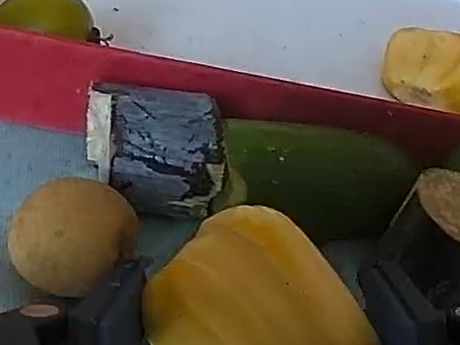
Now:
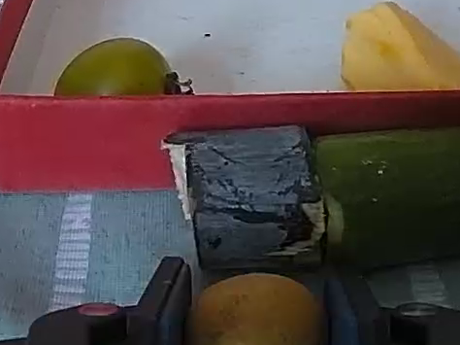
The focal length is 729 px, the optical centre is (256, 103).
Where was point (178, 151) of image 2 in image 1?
[102, 98]
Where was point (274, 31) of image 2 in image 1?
[175, 19]
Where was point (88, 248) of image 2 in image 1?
out of view
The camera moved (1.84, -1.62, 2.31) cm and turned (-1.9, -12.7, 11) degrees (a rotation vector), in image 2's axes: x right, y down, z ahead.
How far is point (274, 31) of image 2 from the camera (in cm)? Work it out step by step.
In image 1: (175, 19)
Lens distortion: small
With the camera's turn undone = (175, 19) rotated by (1.9, 12.7, -11) degrees = (319, -4)
Parallax in x = 319 - 274 = 45 px
Pixels from centre = 319 - 256 = 63 px
Depth = (focal length * move right - pixels from centre * move ahead) / parallax = (729 * 1.84 - 63 * 2.31) / 45 = (1341.36 - 145.53) / 45 = 1195.83 / 45 = 26.6 cm
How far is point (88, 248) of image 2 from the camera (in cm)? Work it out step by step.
In image 1: out of view, so can't triangulate
Depth by eye ~ 18.4 cm
